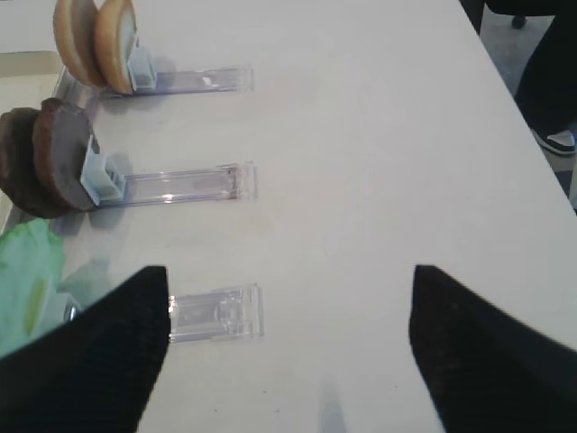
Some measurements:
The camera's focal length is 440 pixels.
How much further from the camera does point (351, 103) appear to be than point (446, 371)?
Approx. 370 mm
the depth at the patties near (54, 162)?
Approx. 318 mm
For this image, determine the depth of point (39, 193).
Approx. 336 mm
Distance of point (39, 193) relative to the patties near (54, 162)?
Approx. 35 mm
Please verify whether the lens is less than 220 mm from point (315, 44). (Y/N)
N
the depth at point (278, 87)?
Approx. 486 mm
